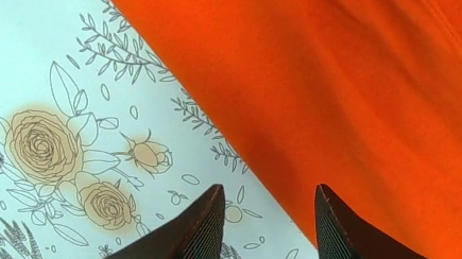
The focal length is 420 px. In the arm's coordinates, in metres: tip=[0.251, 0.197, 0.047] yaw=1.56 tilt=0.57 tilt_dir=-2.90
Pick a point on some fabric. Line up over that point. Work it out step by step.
Fabric: at (393, 41)
Where the gripper would land: (280, 162)
Gap right in the image ≈ 0.041 m
Gap up in the image ≈ 0.050 m
Image right, in the arm's axes = (cos(yaw), sin(yaw)) = (cos(1.56), sin(1.56)) = (0.011, 1.000)
Image up, in the arm's axes = (-sin(yaw), cos(yaw)) = (-1.000, 0.011)
Move = gap right * image right + gap up * image up = 0.041 * (0.011, 1.000) + 0.050 * (-1.000, 0.011) = (-0.050, 0.042) m
Goal = tip + move = (0.251, 0.197) + (-0.050, 0.042) = (0.201, 0.239) m
Length of the move = sqrt((-0.050)^2 + 0.042^2) = 0.065 m
Already lined up (within 0.02 m)? 0.065 >= 0.02, so no
